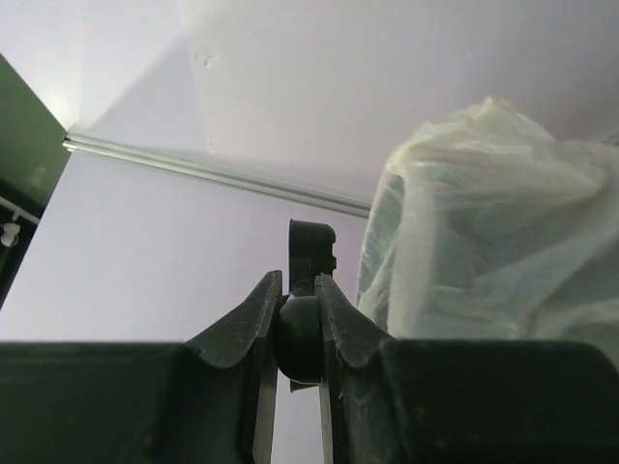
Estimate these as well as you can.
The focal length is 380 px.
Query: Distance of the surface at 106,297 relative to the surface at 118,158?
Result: 326 millimeters
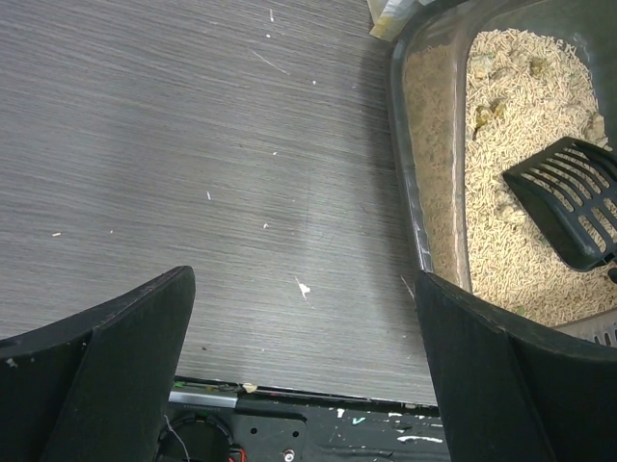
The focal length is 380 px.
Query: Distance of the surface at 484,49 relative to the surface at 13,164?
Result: 425 millimeters
